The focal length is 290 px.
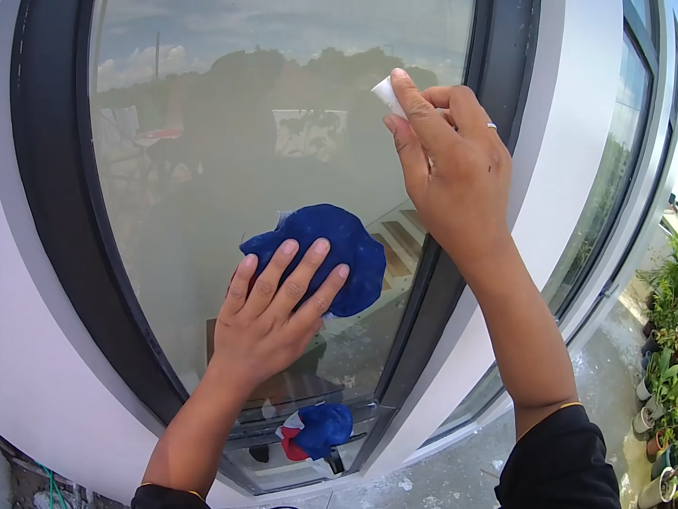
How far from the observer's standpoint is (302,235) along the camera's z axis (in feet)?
0.850

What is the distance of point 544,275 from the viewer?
1.367 feet

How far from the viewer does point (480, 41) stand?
19.3 centimetres

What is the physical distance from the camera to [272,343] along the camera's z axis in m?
0.266

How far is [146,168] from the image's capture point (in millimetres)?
2296

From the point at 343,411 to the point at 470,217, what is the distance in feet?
1.474

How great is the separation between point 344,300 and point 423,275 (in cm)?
11.0

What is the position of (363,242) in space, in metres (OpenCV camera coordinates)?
(0.023, -0.011, 0.277)

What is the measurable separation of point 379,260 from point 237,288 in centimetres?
13.9

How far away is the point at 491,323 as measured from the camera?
0.794 ft

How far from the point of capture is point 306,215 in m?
0.250

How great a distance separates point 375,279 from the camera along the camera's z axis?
0.300 m

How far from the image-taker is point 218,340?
0.878ft

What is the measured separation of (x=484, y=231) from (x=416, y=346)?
0.976 ft

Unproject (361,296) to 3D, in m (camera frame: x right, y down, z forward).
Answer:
(0.025, 0.046, 0.311)

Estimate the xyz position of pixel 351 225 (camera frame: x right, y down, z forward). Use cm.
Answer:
(1.1, -2.7, 26.3)
